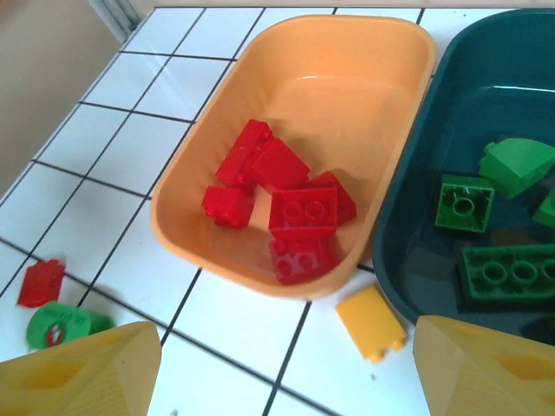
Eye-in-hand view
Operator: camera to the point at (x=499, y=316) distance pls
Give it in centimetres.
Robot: 21.4 centimetres
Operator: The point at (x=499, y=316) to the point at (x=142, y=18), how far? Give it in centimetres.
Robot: 63.4 centimetres
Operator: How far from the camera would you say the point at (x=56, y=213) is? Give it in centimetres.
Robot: 37.8 centimetres
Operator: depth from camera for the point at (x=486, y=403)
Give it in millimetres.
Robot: 62 millimetres
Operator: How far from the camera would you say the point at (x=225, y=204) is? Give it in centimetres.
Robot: 27.7 centimetres
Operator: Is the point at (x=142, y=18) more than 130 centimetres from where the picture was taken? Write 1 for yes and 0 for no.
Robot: 0
